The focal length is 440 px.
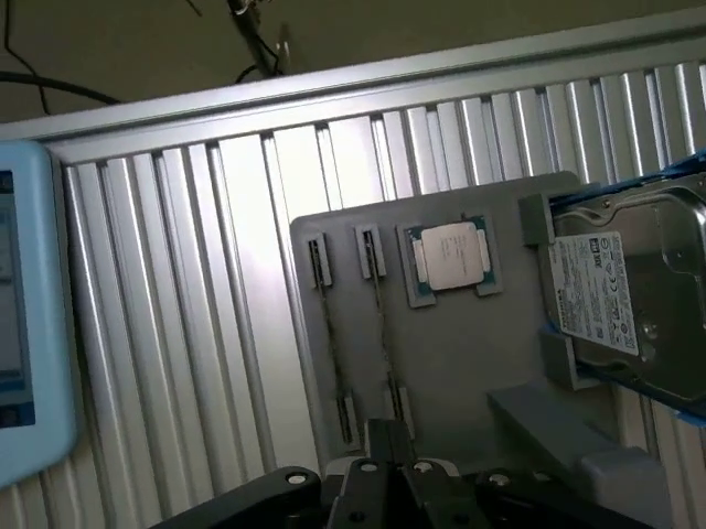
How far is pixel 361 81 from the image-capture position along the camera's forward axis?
12.15 inches

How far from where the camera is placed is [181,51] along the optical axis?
1.204 metres

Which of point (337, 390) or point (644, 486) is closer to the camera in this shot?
point (644, 486)

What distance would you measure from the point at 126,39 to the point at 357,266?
4.210 feet

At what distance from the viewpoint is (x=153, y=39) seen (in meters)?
1.208

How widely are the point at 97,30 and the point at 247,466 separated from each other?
1.373 meters

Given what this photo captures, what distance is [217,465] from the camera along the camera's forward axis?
314 mm

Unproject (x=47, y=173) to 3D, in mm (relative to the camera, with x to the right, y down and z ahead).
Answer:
(-198, -63, 280)

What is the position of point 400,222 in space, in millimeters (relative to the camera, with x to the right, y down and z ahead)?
(34, -33, 303)

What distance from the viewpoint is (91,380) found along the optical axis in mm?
310

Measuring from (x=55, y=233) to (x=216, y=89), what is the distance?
0.145m

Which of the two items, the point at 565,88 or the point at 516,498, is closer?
the point at 516,498

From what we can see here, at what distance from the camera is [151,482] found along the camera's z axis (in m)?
0.312

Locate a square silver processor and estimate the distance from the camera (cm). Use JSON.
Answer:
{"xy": [455, 257], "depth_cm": 29.1}

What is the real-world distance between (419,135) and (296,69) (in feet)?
3.186

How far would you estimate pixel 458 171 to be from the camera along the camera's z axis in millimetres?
311

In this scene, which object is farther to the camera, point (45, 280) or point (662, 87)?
point (662, 87)

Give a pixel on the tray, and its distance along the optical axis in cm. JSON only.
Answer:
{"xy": [463, 365], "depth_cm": 30.5}

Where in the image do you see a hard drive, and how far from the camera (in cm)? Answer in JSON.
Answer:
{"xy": [618, 291], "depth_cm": 21.5}

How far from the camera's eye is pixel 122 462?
0.311 metres
